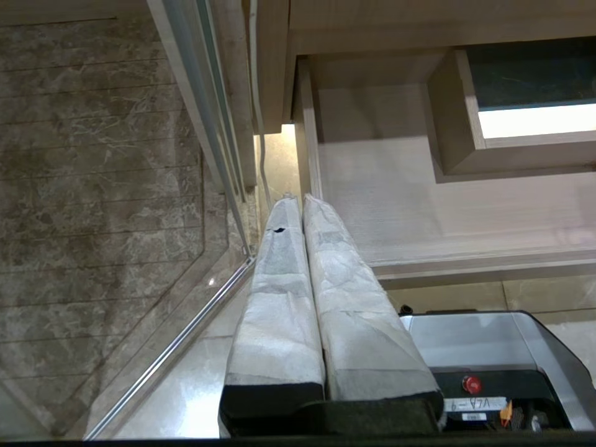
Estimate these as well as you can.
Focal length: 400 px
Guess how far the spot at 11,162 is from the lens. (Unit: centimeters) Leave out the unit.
92.8
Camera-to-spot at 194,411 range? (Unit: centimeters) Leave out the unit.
84.2
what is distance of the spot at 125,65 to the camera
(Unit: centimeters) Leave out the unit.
101.9
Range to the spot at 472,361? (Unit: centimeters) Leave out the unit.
70.7
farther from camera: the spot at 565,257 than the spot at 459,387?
no
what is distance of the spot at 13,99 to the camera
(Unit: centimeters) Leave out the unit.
97.0
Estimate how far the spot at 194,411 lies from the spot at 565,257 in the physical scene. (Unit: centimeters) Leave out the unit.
73.1
